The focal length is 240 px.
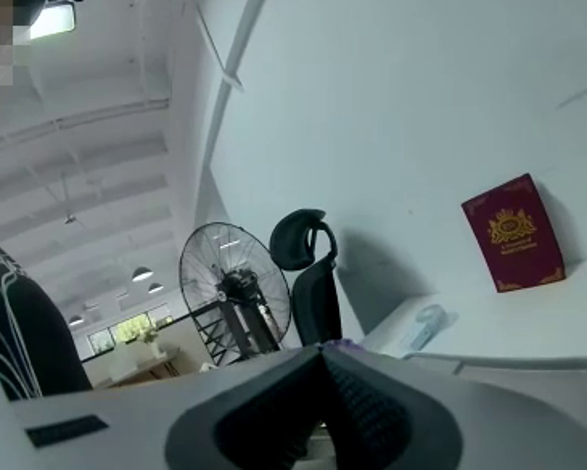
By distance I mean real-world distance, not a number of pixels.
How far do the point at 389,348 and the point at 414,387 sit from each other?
19.31 inches

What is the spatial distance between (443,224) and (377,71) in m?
0.445

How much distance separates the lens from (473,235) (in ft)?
1.578

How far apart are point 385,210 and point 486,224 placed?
31.0 cm

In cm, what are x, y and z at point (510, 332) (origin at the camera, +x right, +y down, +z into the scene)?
(35.0, 17.0, 29.6)

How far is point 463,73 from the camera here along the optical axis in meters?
0.372

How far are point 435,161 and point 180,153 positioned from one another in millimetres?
2746

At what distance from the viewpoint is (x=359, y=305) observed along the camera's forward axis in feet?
3.117

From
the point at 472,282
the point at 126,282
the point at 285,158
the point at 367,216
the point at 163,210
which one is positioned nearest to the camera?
the point at 472,282

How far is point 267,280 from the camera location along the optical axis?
1.359 m

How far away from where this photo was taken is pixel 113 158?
2974mm

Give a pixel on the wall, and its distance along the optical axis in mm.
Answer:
[455, 126], 435 mm

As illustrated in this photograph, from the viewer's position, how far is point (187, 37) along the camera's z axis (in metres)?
1.491

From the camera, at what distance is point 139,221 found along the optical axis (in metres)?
4.424

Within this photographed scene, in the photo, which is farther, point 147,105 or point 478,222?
point 147,105

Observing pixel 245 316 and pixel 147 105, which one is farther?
pixel 147 105

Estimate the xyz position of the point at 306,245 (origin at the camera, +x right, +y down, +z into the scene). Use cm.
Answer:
(3.8, 3.2, 72.2)

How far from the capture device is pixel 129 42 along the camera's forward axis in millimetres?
1656

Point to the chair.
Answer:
[317,300]
